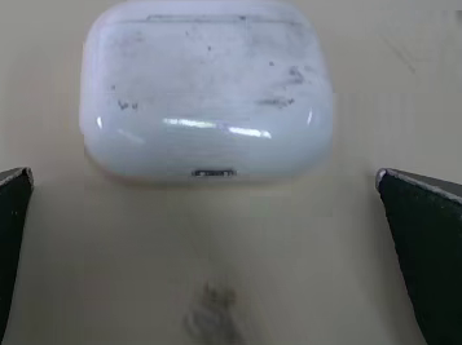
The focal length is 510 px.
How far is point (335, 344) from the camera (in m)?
0.09
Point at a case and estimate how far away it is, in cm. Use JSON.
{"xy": [206, 92], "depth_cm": 9.6}
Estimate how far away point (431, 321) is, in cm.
8.1
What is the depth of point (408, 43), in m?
0.12
